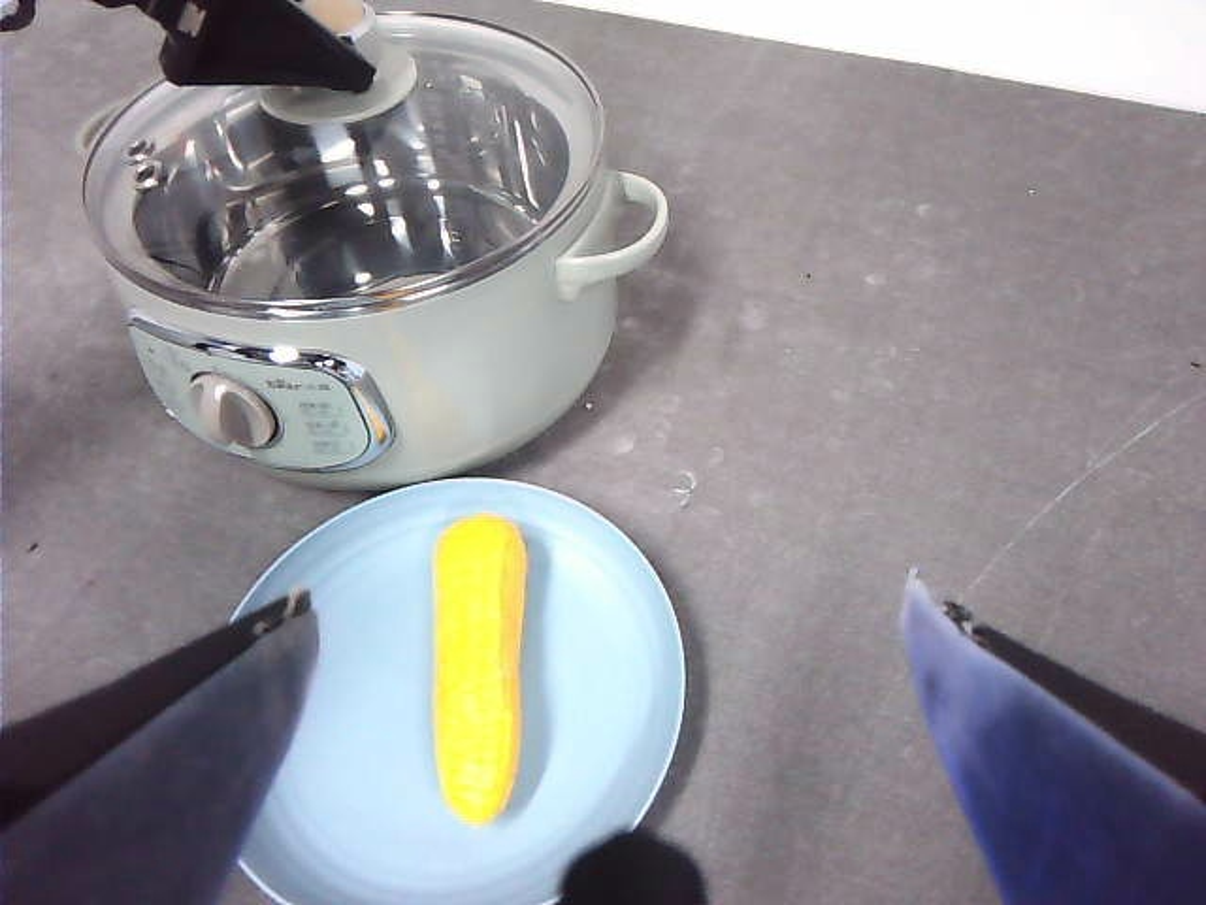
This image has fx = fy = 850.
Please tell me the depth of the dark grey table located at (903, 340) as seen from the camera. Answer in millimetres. It's 500 mm away.
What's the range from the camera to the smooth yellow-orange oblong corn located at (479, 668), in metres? 0.339 m or so.
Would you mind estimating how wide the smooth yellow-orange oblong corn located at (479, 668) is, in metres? 0.035 m wide.
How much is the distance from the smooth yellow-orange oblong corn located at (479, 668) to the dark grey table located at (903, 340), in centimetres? Estimated: 31.4 cm.
